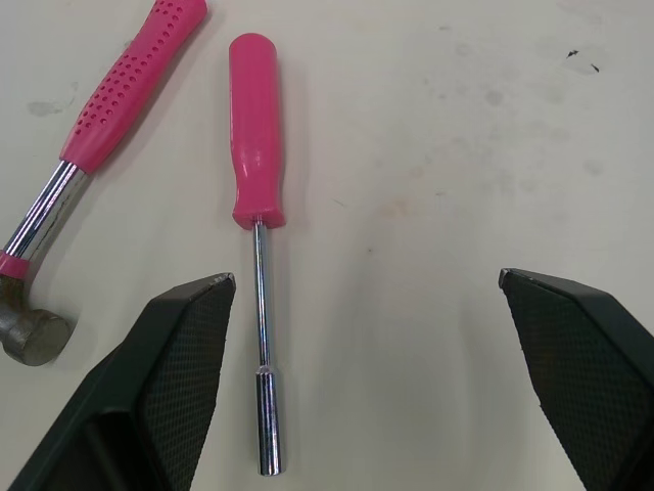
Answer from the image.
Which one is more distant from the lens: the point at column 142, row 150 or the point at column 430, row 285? point at column 142, row 150
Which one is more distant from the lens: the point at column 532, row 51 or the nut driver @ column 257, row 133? point at column 532, row 51
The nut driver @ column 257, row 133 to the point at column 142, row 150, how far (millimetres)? 56
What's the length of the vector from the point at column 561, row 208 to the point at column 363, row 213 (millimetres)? 78
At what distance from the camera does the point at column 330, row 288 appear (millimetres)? 152
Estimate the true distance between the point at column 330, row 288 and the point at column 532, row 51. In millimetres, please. 143
